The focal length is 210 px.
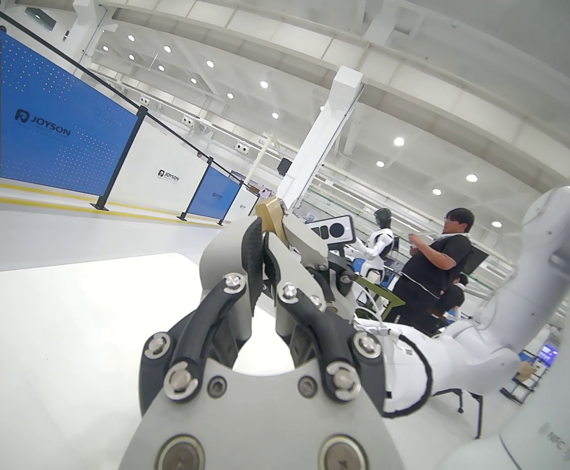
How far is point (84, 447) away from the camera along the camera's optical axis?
19.1cm

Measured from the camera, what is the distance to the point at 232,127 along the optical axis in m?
7.248

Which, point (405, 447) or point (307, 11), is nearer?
point (405, 447)

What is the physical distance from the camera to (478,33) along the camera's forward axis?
3.494 metres

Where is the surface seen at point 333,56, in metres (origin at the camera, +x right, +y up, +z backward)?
(1.457, 4.121, -4.634)

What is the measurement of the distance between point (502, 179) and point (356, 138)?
3.726 m

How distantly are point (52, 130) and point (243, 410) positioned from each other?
2519 millimetres

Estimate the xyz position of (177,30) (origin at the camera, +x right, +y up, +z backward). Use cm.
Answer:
(-259.8, 587.3, -560.2)

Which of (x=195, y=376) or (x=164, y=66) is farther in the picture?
(x=164, y=66)

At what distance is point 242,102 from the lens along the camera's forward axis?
7087 mm

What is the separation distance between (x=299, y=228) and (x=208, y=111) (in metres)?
8.655

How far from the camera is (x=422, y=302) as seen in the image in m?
1.745

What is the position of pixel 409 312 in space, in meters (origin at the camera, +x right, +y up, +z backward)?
(1.227, -0.657, -1.821)

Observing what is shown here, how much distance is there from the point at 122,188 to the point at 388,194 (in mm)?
7103

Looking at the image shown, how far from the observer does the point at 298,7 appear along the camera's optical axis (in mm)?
4779

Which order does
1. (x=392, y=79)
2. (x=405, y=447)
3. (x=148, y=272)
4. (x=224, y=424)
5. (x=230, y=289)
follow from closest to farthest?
(x=224, y=424) → (x=230, y=289) → (x=148, y=272) → (x=405, y=447) → (x=392, y=79)

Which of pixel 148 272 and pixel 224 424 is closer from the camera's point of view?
pixel 224 424

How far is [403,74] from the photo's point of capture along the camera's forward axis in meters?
4.308

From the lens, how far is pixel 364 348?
78mm

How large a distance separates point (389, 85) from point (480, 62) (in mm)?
1938

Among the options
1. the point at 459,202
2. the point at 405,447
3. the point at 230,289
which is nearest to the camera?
the point at 230,289

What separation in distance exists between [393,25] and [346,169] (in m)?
3.690

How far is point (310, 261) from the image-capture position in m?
0.188
